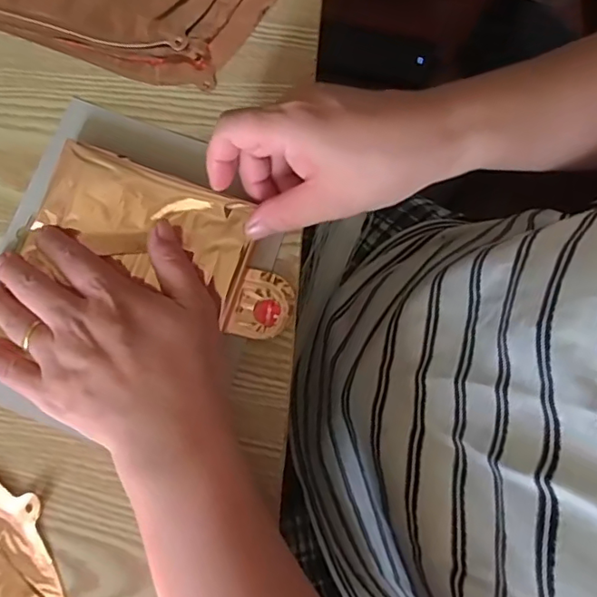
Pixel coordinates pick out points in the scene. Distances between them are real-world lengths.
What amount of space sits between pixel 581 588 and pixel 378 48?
2.088 feet

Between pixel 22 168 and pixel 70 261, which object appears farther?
pixel 22 168

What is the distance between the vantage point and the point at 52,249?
0.286m

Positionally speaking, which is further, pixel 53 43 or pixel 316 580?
pixel 316 580

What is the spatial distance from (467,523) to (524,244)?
145mm

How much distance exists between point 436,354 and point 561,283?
9.6cm

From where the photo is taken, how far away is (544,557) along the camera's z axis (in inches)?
9.52

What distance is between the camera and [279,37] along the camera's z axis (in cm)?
34.8

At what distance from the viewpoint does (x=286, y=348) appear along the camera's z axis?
1.077 ft

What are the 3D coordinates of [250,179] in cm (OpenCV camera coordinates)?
(-3.0, -7.3, 31.3)

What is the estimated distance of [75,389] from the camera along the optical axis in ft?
0.858

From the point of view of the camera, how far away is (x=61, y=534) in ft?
0.998

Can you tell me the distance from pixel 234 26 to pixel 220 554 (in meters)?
0.314

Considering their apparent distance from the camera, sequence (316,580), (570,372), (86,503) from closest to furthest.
(570,372), (86,503), (316,580)

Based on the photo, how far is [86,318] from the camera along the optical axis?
0.875 ft

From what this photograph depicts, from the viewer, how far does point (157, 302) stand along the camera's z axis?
0.906ft

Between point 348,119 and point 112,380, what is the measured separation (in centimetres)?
17.2

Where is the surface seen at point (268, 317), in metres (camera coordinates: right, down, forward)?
(-0.020, 0.009, 0.326)

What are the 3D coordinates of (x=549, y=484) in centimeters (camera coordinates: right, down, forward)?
(9.8, 7.1, 24.8)

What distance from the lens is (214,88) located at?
33.8 cm

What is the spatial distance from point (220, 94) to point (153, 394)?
20.0 centimetres

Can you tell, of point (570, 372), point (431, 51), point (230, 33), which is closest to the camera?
point (570, 372)

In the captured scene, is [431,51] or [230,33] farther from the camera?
[431,51]
